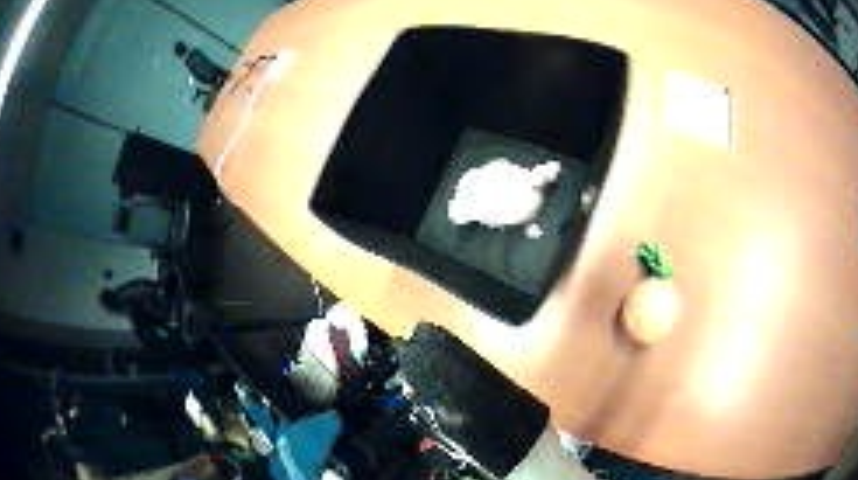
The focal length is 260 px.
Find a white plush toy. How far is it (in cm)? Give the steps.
Pixel: (495, 194)
Edge pixels: (456, 183), (542, 199)
Size in the image = √((542 - 456)² + (199 - 183)²) = 87 px
True size ≈ 14.8 cm
Distance from the camera = focal length × true size / size in the image = 260 × 14.8 / 87 = 44.2 cm
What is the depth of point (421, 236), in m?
0.540
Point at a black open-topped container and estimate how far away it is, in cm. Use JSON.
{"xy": [457, 99], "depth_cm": 44.8}
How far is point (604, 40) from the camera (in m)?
0.464
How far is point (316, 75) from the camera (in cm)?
84.0
